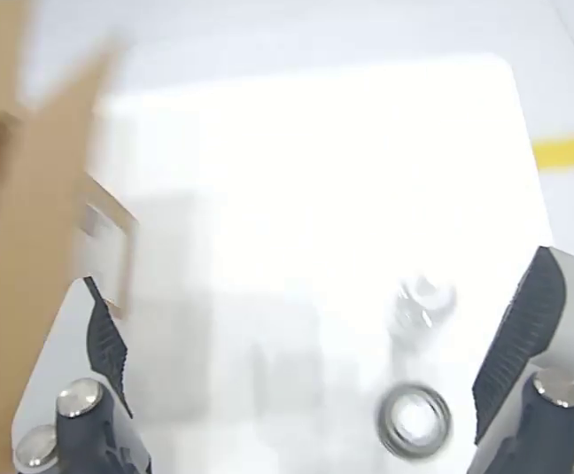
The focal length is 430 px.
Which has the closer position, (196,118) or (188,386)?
(188,386)

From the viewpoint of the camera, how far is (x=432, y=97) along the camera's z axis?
42.9 centimetres

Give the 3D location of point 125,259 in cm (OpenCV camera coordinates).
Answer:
(-15.4, 2.3, 42.6)

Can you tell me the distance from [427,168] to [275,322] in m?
0.20

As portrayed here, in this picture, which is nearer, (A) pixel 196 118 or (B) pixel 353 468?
(B) pixel 353 468

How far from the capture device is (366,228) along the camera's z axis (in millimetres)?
388

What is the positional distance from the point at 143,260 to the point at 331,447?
0.781ft

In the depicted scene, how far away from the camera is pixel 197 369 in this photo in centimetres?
37.1

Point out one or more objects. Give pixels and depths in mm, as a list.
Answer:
- small pale bottle (427, 298): 242 mm

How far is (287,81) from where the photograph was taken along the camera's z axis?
18.55 inches

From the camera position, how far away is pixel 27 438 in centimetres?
8.5

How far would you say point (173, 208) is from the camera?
43.9 centimetres

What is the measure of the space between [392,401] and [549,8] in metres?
1.48

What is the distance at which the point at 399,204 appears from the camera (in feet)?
1.28

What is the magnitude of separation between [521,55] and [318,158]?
1087 millimetres

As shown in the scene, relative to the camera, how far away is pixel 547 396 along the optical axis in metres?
0.07

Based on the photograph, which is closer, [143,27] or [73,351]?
[73,351]

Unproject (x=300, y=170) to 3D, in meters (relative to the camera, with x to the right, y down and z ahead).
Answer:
(0.013, -0.063, 0.426)
